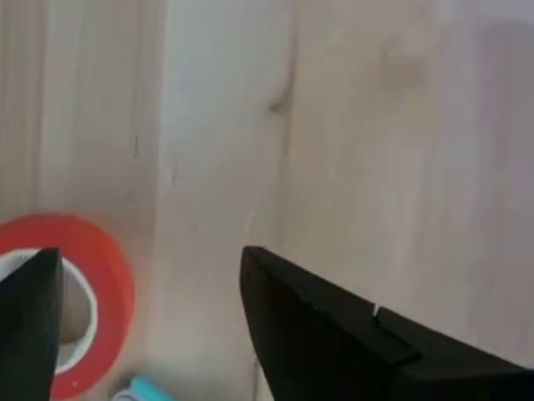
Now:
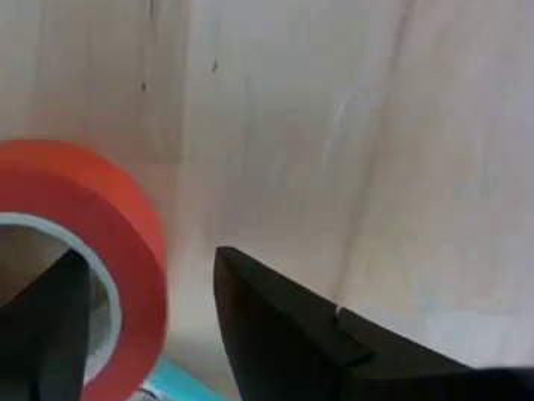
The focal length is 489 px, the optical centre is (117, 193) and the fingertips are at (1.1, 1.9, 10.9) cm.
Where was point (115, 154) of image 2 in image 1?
[111, 231]
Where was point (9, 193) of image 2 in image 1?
[42, 236]
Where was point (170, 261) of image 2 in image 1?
[141, 302]
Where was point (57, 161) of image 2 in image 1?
[77, 225]
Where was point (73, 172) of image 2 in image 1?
[86, 232]
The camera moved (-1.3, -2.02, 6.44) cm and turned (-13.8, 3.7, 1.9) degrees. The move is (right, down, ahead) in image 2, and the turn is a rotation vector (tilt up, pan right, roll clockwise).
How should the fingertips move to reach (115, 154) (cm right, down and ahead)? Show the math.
Match in image 1: (111, 231)
Lens distortion: small
Without the rotation = (111, 231) rotated by (13.8, -3.7, -1.9) degrees = (78, 113)
Disparity in y = 113 - 154 = -41 px
Pixels from centre = 113 - 193 = -80 px
Depth = (focal length * move down - pixels from centre * move ahead) / disparity = (489 * (-2.02) - (-80) * 6.44) / (-41) = (-987.78 - (-515.2)) / (-41) = -472.58 / (-41) = 11.5 cm
Right of the camera = (x - centre x) * depth / focal length = (115 - 117) * 11.5 / 489 = 0.0 cm
Down from the camera = (y - centre y) * depth / focal length = (154 - 193) * 11.5 / 489 = -0.9 cm
Offset = (right, down, depth) - fingertips = (0.0, -0.9, 11.5) - (1.1, 1.9, 10.9) = (-1.1, -2.8, 0.6) cm
Between the fingers? no
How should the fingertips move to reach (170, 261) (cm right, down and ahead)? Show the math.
Match in image 1: (141, 302)
Lens distortion: small
Without the rotation = (141, 302) rotated by (13.8, -3.7, -1.9) degrees = (111, 182)
Disparity in y = 182 - 261 = -79 px
Pixels from centre = 182 - 193 = -11 px
Depth = (focal length * move down - pixels from centre * move ahead) / disparity = (489 * (-2.02) - (-11) * 6.44) / (-79) = (-987.78 - (-70.84)) / (-79) = -916.94 / (-79) = 11.6 cm
Right of the camera = (x - centre x) * depth / focal length = (170 - 117) * 11.6 / 489 = 1.3 cm
Down from the camera = (y - centre y) * depth / focal length = (261 - 193) * 11.6 / 489 = 1.6 cm
Offset = (right, down, depth) - fingertips = (1.3, 1.6, 11.6) - (1.1, 1.9, 10.9) = (0.2, -0.3, 0.7) cm
Between the fingers? maybe
